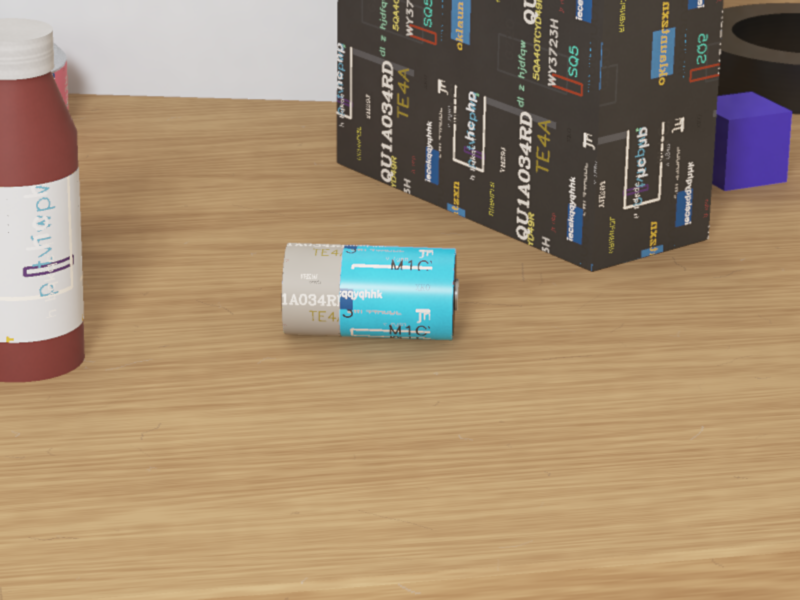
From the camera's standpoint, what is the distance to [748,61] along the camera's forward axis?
3.857 ft

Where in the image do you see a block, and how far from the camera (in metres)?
[750,142], 1.066 metres

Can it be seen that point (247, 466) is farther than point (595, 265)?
No

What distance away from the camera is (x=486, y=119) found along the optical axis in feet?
3.298

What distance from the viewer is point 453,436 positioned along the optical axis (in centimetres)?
83.0

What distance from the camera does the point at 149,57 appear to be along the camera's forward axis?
1.180 metres

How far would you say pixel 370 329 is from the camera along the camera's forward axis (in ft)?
2.943

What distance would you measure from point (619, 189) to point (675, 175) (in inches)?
1.17

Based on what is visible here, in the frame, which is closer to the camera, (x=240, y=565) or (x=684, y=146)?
(x=240, y=565)

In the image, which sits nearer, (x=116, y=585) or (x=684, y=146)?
(x=116, y=585)

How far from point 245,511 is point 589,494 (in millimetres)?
108

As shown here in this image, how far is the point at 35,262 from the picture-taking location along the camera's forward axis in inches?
33.55

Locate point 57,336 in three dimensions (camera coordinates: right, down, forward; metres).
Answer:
(-0.118, 0.013, 0.866)

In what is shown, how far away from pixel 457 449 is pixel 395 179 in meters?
0.263

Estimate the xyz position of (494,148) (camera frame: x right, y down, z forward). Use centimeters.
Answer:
(3.8, -6.1, 100.5)

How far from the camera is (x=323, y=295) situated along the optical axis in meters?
0.891

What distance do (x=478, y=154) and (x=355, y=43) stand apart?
0.285ft

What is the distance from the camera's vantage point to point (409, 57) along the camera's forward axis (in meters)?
1.037
